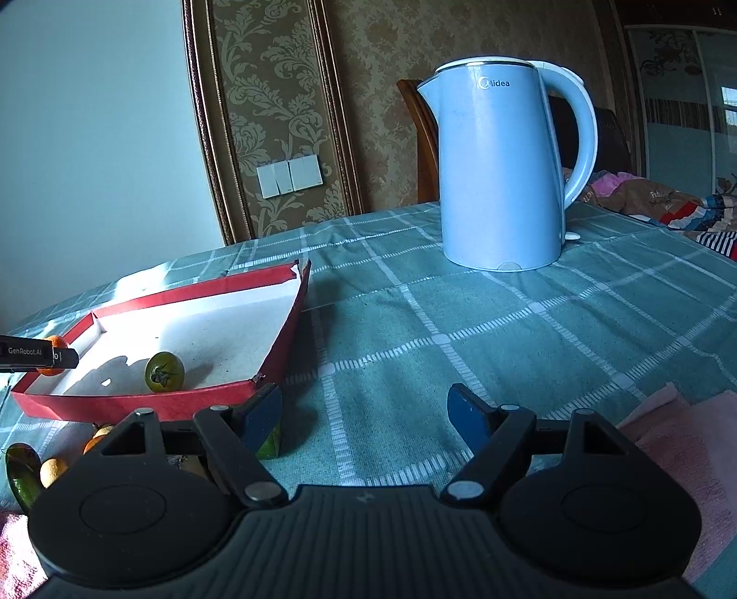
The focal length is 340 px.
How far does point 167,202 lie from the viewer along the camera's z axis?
789 millimetres

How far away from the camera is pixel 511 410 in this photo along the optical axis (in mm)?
91

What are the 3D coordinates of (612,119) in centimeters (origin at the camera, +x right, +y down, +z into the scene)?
(160.4, -121.0, 154.9)

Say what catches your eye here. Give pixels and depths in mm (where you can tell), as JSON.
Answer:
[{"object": "green fruit", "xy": [272, 445]}, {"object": "pink towel", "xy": [682, 443]}, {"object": "light blue kettle", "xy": [502, 166], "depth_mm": 306}]

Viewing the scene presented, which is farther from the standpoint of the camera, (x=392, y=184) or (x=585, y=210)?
(x=392, y=184)

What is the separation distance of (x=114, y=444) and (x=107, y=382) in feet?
0.904

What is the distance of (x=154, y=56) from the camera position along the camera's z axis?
1.985 feet

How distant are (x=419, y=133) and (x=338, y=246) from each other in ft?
2.252

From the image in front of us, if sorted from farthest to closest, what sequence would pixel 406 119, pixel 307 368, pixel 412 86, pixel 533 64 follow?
pixel 406 119 → pixel 412 86 → pixel 533 64 → pixel 307 368

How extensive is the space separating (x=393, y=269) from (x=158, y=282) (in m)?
0.416

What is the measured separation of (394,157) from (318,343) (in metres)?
0.939

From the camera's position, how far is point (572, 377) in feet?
0.617

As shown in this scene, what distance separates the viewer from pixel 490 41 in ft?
3.507

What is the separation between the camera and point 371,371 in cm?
23.5

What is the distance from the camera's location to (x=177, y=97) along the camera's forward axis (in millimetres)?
684

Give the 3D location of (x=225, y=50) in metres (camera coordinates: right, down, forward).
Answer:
(-0.366, -0.671, 0.666)

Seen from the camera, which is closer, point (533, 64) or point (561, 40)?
point (533, 64)

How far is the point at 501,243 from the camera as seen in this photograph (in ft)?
1.096
